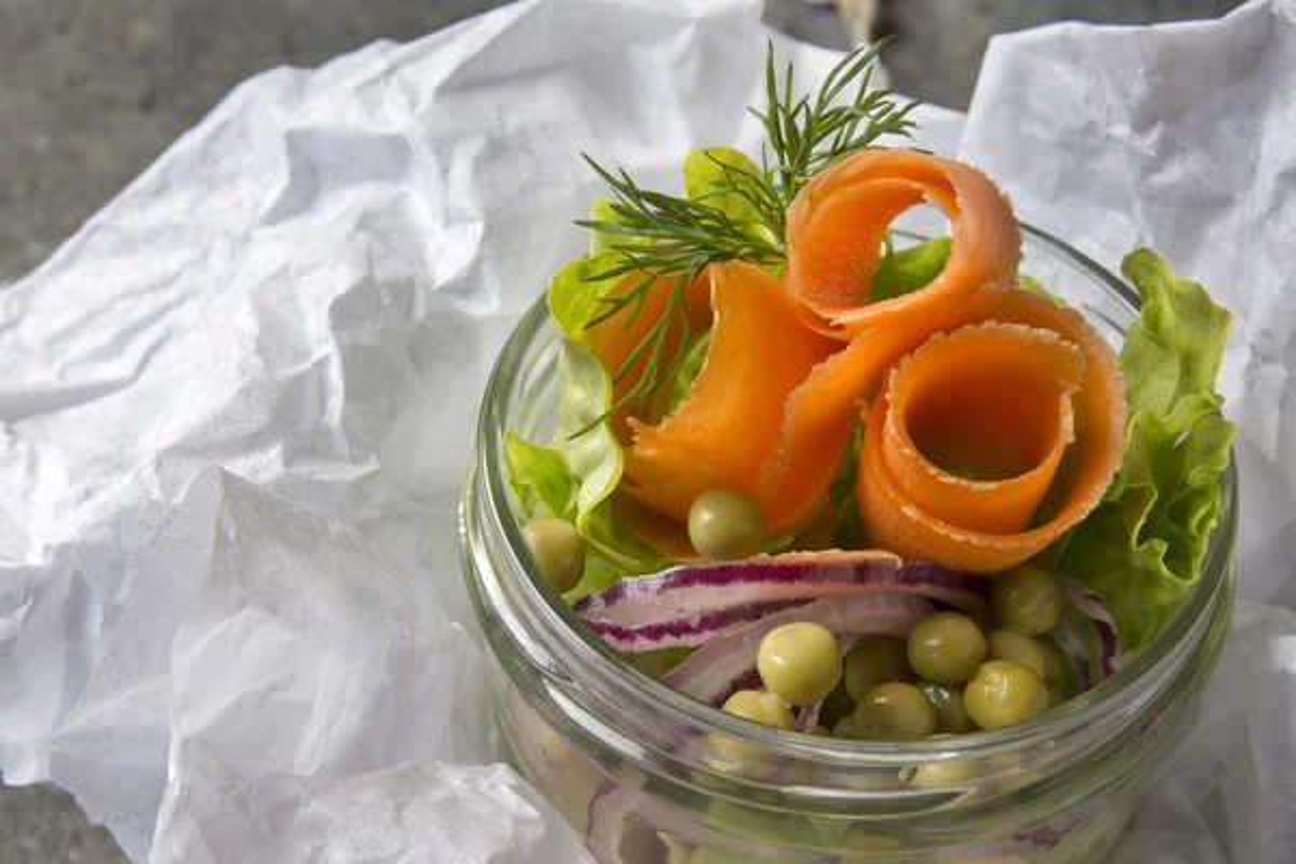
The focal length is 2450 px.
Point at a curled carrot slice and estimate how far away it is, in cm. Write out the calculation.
Position in the image: (992, 437)
Endpoints: (880, 545), (1098, 335)
Span in the image = sqrt((1098 - 880)^2 + (545 - 335)^2) = 303 px
Actual span: about 3.4 cm
Depth = focal length * actual span / span in the image = 2450 * 3.4 / 303 = 27.5 cm
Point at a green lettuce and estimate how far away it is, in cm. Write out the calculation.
Position in the image: (1158, 456)
Endpoints: (1132, 651), (1184, 279)
Span in the image = sqrt((1184 - 1132)^2 + (651 - 279)^2) = 376 px
Actual span: about 4.4 cm
Depth = focal length * actual span / span in the image = 2450 * 4.4 / 376 = 28.7 cm
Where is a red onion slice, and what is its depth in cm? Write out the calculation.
Position in the image: (776, 586)
Endpoints: (573, 608), (983, 577)
Span in the image = sqrt((983 - 573)^2 + (608 - 577)^2) = 411 px
Actual span: about 4.6 cm
Depth = focal length * actual span / span in the image = 2450 * 4.6 / 411 = 27.4 cm
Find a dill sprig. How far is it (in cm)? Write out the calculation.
Position in the image: (720, 234)
Endpoints: (599, 420), (884, 44)
Span in the image = sqrt((884 - 599)^2 + (420 - 44)^2) = 472 px
Actual span: about 5.6 cm
Depth = focal length * actual span / span in the image = 2450 * 5.6 / 472 = 29.1 cm
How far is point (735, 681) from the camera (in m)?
0.28
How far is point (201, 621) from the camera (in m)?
0.29
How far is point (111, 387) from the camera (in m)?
0.34
